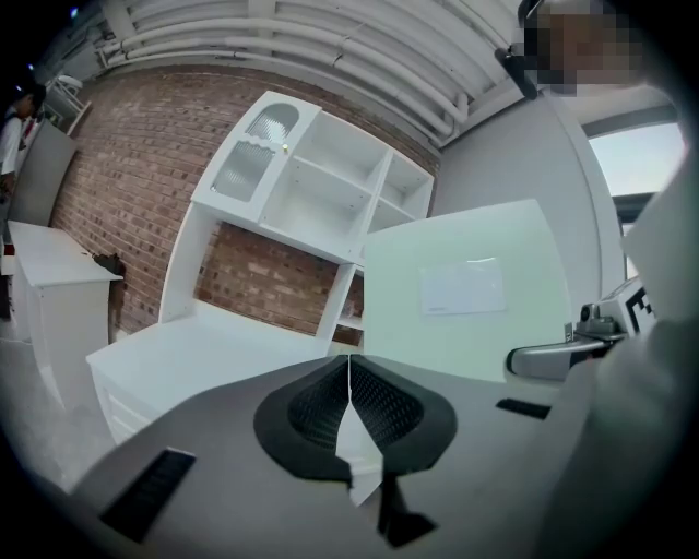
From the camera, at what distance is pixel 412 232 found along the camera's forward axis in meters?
0.198

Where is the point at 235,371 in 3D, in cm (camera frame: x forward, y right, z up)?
(72.0, -61.3, -51.3)

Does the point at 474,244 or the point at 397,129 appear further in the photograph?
the point at 397,129

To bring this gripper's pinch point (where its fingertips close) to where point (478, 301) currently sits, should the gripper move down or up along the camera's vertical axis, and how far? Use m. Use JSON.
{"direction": "up", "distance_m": 0.028}

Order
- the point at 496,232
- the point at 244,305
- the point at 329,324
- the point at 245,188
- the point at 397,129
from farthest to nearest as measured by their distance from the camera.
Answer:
the point at 397,129 → the point at 244,305 → the point at 329,324 → the point at 245,188 → the point at 496,232

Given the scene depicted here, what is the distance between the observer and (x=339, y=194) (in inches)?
30.77

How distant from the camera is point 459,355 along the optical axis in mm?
145

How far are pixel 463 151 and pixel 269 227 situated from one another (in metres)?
1.631

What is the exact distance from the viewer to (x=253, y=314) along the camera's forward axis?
2.759ft

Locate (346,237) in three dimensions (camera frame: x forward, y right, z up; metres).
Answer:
(0.878, -0.010, 0.217)

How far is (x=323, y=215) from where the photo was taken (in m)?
0.868

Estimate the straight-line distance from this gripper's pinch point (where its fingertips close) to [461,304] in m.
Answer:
0.119

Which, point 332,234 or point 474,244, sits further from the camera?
point 332,234

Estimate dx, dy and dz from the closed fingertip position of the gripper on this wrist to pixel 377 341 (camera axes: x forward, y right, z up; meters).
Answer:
(0.085, 0.028, -0.026)

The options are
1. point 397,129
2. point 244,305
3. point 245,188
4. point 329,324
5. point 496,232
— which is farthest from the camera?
point 397,129

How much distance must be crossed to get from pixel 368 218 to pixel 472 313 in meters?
0.625

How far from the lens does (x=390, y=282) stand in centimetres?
20.1

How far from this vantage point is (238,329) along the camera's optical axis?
738 mm

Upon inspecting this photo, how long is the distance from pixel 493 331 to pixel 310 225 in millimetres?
866

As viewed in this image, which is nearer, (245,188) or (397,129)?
(245,188)

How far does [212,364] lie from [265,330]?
0.372m

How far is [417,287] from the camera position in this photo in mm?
182

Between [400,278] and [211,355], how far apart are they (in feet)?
3.301

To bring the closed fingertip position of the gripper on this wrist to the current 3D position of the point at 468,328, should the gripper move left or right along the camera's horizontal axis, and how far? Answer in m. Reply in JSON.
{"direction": "right", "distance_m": 0.115}

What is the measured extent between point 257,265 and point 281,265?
0.133 m

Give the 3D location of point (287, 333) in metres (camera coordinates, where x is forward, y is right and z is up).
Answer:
(0.824, -0.323, -0.299)

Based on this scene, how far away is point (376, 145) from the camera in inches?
28.49
